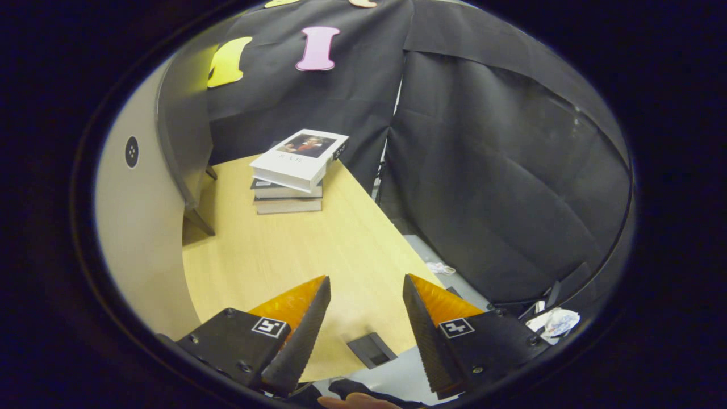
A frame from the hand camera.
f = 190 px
How far is pixel (243,140) from where the picture was taken? Use a full sentence.

Seen from the camera, pixel (243,140) lies at a depth of 57.4 centimetres.

Depth of pixel (476,221) from the viewer? Use a full sentence.

The distance between the lens and pixel (476,221) is 80.2 centimetres.

Along the viewing direction, how far away is pixel (429,209)? Use a full sentence.

The depth of pixel (429,209) is 102.2 centimetres.

What is the distance between the camera and pixel (216,167)? Use a full sentence.

Pixel (216,167) has a depth from the camera of 48.5 centimetres.

Which of these two is further from the camera: pixel (445,223), pixel (260,166)? Use a full sentence.

Depth comparison of pixel (445,223) and pixel (260,166): the farther is pixel (445,223).

Pixel (349,338) is how far from the camera? Use a full sentence.

The estimated depth of pixel (349,338) from the camera is 24.7 centimetres.

